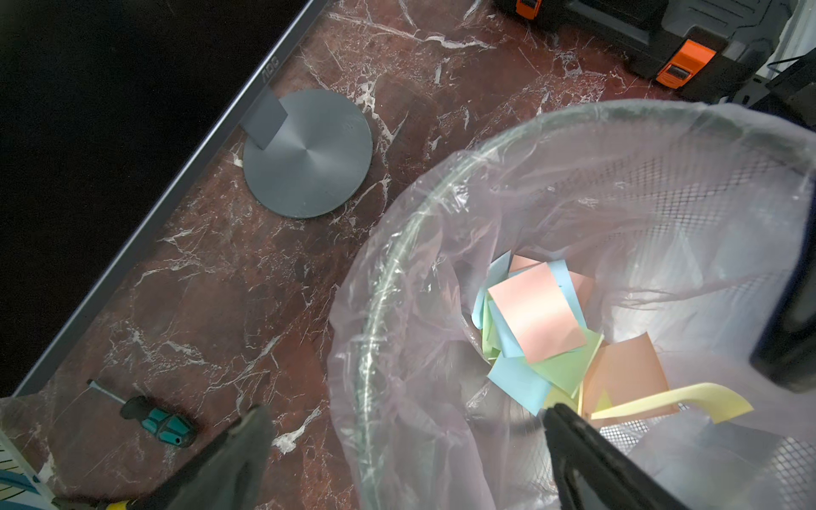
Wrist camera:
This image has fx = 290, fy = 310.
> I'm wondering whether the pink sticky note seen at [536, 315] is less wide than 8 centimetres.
Yes.
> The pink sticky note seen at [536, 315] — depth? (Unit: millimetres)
Approximately 261 millimetres.
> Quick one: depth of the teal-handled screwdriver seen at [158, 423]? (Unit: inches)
Approximately 13.7 inches.
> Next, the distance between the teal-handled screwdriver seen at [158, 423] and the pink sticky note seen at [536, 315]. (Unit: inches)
Approximately 17.9 inches.
